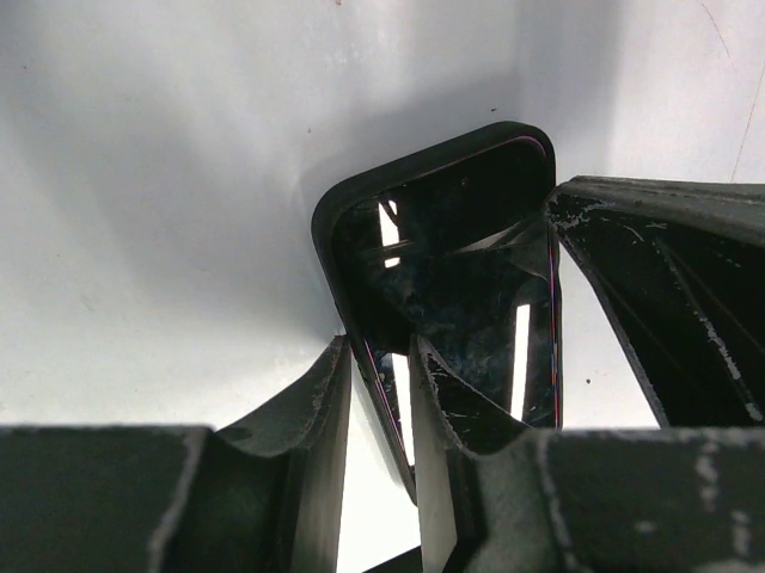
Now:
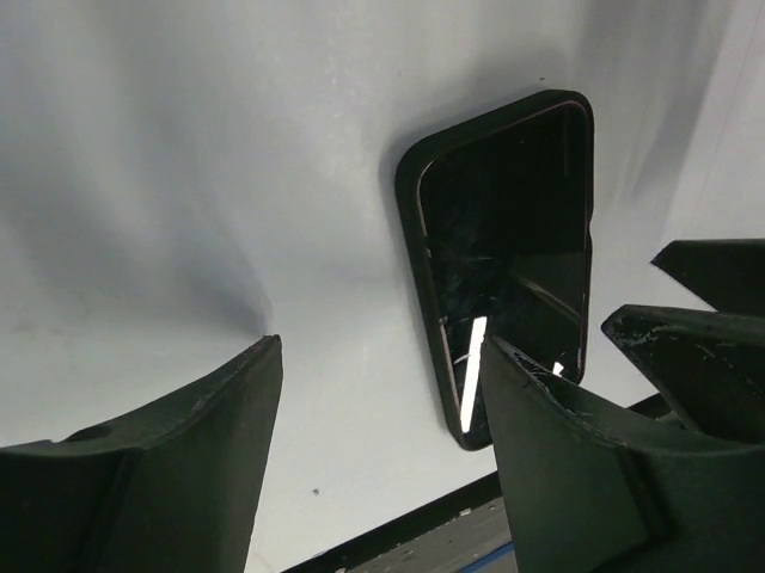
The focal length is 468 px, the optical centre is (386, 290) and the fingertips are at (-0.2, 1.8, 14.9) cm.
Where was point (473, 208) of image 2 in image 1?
[409, 257]
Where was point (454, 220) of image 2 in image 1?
[385, 271]
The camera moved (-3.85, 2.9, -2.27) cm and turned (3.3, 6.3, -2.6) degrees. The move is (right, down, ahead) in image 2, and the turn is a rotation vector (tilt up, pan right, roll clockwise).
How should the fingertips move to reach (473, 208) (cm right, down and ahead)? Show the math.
Match in image 1: (409, 257)
Lens distortion: small
Corrected for the turn = (409, 257) rotated by (-3.3, -6.3, 2.6) degrees = (358, 284)
Shift in x = 358 − 473 = -115 px
Pixels from centre = 358 − 386 = -28 px
Depth = (focal length × move right − pixels from centre × move ahead) ÷ shift = (468 × (-3.85) − (-28) × (-2.27)) ÷ (-115) = (-1801.8 − 63.56) ÷ (-115) = -1865.36 ÷ (-115) = 16.2 cm
Right of the camera = (x − centre x) × depth ÷ focal length = (473 − 386) × 16.2 ÷ 468 = 3.0 cm
Down from the camera = (y − centre y) × depth ÷ focal length = (208 − 290) × 16.2 ÷ 468 = -2.8 cm
Offset = (right, down, depth) − fingertips = (3.0, -2.8, 16.2) − (-0.2, 1.8, 14.9) = (3.2, -4.6, 1.3) cm
Between the fingers? no
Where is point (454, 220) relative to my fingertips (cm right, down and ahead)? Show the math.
Match in image 1: (385, 271)
Lens distortion: small
Corrected for the turn = (385, 271) rotated by (-3.3, -6.3, 2.6) degrees = (334, 297)
Shift in x = 334 − 454 = -120 px
Pixels from centre = 334 − 386 = -52 px
Depth = (focal length × move right − pixels from centre × move ahead) ÷ shift = (468 × (-3.85) − (-52) × (-2.27)) ÷ (-120) = (-1801.8 − 118.04) ÷ (-120) = -1919.84 ÷ (-120) = 16.0 cm
Right of the camera = (x − centre x) × depth ÷ focal length = (454 − 386) × 16.0 ÷ 468 = 2.3 cm
Down from the camera = (y − centre y) × depth ÷ focal length = (220 − 290) × 16.0 ÷ 468 = -2.4 cm
Offset = (right, down, depth) − fingertips = (2.3, -2.4, 16.0) − (-0.2, 1.8, 14.9) = (2.5, -4.2, 1.1) cm
Between the fingers? no
